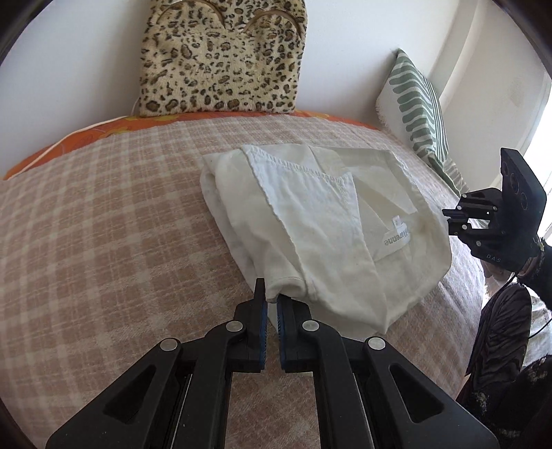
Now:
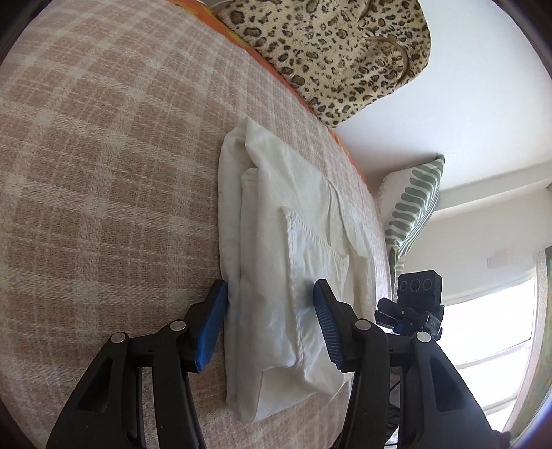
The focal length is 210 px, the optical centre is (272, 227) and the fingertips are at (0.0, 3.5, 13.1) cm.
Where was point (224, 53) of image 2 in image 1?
[163, 138]
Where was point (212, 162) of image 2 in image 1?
[199, 209]
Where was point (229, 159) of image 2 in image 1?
[207, 189]
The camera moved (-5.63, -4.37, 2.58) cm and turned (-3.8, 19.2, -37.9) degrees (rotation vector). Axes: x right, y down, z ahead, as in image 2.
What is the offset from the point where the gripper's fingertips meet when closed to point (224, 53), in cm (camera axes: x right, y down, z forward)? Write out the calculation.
In image 1: (163, 138)
Lens distortion: too large to triangulate
Depth by eye ≈ 17.3 cm
Right of the camera ≈ -5.6 cm
Down from the camera ≈ -19.9 cm
From the fingertips = (right, down, depth) - fingertips = (-5.6, -19.9, 17.3) - (0.0, 3.5, 13.1) = (-5.6, -23.4, 4.2) cm
Between the fingers? no
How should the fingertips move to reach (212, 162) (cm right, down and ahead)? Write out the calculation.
In image 1: (199, 209)
Lens distortion: small
Without the rotation = (199, 209) rotated by (3.8, -19.2, 37.9) degrees = (149, 116)
Shift in x = 149 - 212 = -63 px
Pixels from centre = 149 - 272 = -123 px
Depth = (focal length * move right - pixels from centre * move ahead) / shift = (210 * (-5.63) - (-123) * 2.58) / (-63) = (-1182.3 - (-317.34)) / (-63) = -864.96 / (-63) = 13.7 cm
Right of the camera ≈ -4.2 cm
Down from the camera ≈ -4.6 cm
From the fingertips = (right, down, depth) - fingertips = (-4.2, -4.6, 13.7) - (0.0, 3.5, 13.1) = (-4.2, -8.1, 0.6) cm
Between the fingers? no
